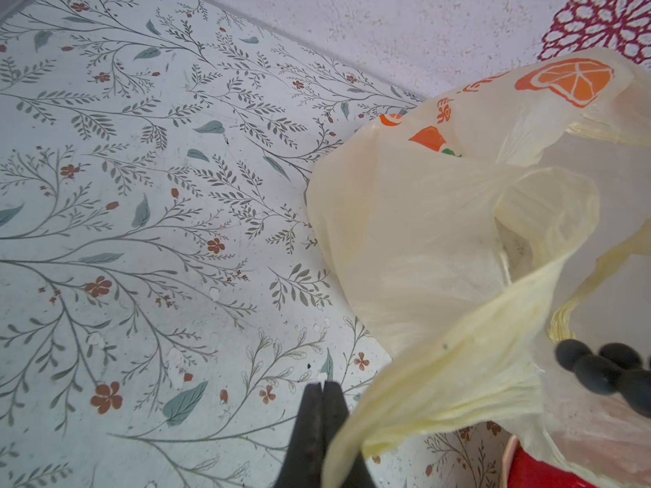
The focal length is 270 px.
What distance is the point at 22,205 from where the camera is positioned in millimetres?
220

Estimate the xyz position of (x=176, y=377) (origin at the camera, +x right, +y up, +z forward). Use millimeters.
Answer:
(-111, -93, 206)

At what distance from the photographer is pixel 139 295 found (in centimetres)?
21.9

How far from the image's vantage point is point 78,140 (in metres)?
0.25

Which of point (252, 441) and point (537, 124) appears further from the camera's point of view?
point (252, 441)

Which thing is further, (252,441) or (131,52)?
(131,52)

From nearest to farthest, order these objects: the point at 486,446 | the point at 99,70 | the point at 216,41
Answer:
the point at 486,446
the point at 99,70
the point at 216,41

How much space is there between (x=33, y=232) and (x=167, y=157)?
11.7 centimetres

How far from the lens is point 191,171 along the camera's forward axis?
273 mm

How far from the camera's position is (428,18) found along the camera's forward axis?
15.63 inches

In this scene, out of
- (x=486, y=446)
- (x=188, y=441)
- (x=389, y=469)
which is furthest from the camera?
(x=486, y=446)

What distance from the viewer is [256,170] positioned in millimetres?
295

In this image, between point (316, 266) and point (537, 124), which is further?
point (316, 266)

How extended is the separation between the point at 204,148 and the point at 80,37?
0.18 metres

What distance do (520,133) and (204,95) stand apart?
31.3 cm

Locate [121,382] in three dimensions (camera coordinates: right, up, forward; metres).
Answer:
(-0.145, -0.092, 0.195)

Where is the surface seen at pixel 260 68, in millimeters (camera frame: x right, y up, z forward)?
(-85, 216, 358)

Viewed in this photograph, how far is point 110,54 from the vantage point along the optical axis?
0.983ft

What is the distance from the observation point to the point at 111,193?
0.24 meters

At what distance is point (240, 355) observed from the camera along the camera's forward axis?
224 millimetres

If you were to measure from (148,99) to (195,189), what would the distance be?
116 mm

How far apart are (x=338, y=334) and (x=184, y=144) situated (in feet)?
0.77

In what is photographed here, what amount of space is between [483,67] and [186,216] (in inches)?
19.37
